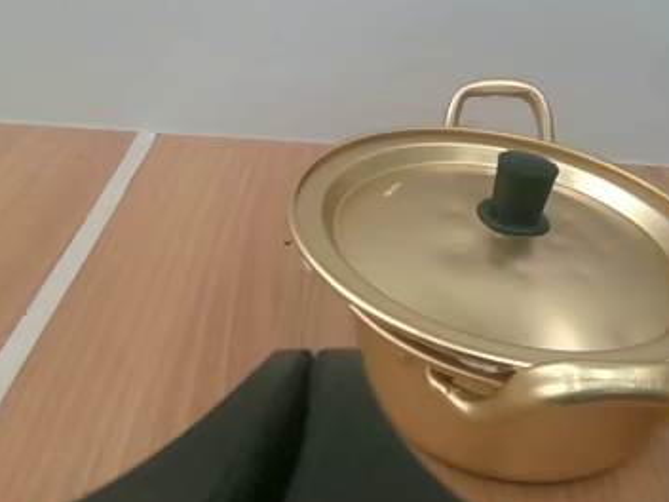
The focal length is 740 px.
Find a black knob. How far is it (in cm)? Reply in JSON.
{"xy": [525, 181], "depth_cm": 27.2}
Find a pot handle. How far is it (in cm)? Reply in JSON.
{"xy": [550, 385], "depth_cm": 21.0}
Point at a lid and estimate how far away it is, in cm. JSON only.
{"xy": [502, 248], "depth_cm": 27.1}
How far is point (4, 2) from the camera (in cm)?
44.1
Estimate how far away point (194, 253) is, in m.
0.381
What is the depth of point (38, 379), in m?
0.300
